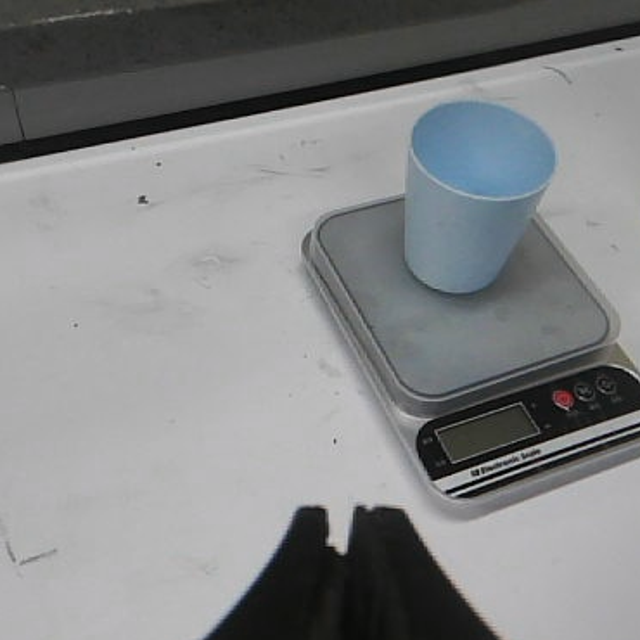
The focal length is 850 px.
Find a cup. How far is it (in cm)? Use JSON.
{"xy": [483, 161], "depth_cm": 45.7}
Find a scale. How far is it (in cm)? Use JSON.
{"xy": [505, 383], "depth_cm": 45.4}
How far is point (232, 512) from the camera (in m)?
0.43
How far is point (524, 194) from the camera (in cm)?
40.8
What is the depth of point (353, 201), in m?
0.57
